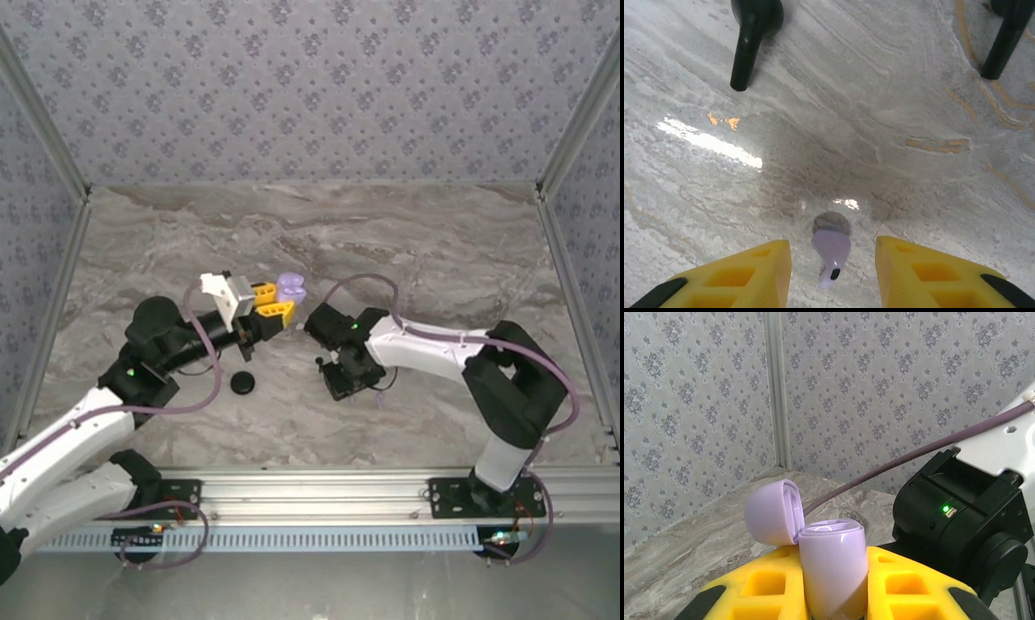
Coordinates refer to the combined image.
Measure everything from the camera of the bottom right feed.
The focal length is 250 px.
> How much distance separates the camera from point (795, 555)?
78 mm
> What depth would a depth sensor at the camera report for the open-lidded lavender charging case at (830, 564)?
66 mm
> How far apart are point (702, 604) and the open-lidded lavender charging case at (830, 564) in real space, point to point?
31 mm
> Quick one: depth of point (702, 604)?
56 mm
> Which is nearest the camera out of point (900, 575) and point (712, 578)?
point (900, 575)
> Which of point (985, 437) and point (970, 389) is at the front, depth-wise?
point (985, 437)
